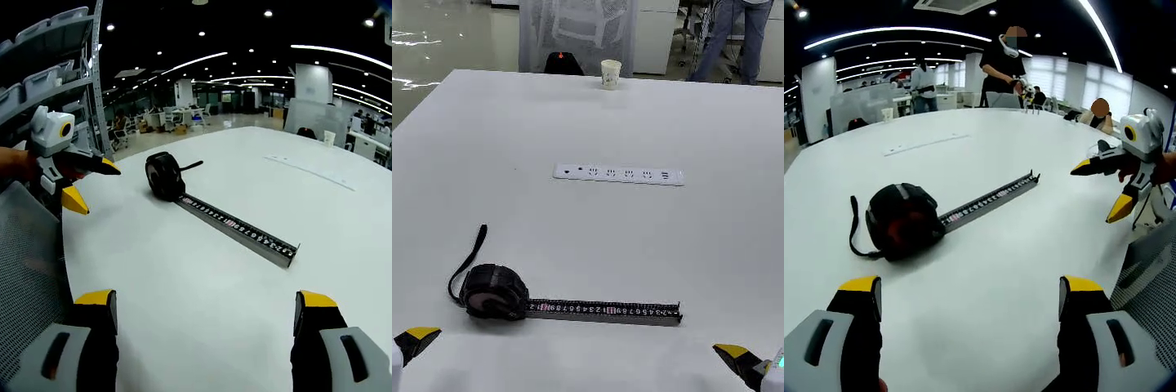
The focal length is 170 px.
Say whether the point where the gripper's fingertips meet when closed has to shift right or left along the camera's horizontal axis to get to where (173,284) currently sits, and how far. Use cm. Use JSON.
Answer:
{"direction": "left", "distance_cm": 3.9}

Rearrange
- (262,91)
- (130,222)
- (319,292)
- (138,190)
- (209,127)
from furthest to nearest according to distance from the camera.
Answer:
(262,91) > (209,127) > (138,190) > (130,222) > (319,292)

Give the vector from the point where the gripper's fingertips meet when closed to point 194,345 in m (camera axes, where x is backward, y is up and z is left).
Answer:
(0.006, -0.065, 0.015)

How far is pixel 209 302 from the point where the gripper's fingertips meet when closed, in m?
0.052

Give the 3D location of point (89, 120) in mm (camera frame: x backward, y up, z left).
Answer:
(-1240, 695, 966)

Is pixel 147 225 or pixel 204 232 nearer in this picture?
pixel 204 232

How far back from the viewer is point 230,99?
5224mm

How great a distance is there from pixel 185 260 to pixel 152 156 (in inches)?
8.33

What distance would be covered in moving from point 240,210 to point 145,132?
5.515 meters

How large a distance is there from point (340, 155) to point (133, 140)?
484.7 centimetres

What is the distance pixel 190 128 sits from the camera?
4.587 metres

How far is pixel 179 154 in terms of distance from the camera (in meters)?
0.595

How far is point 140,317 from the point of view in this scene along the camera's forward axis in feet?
0.465

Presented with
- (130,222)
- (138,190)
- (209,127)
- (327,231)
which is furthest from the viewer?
(209,127)

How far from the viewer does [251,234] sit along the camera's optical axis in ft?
0.720

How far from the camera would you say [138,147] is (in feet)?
12.478

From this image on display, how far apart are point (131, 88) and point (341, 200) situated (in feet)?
21.848

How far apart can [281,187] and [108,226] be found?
13.99 inches

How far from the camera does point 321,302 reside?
70 millimetres

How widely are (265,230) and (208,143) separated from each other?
536 mm

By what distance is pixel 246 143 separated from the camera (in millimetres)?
669

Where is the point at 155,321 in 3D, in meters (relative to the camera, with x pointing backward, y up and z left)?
(-0.138, -0.125, 0.043)

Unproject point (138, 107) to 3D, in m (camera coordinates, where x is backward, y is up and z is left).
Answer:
(-5.342, 3.160, 2.037)

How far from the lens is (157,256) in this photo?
0.216m

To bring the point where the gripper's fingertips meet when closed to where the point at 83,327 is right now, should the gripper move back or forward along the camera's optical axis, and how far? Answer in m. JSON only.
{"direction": "back", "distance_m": 0.068}

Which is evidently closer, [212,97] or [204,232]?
[204,232]

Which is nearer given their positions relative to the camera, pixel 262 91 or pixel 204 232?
pixel 204 232
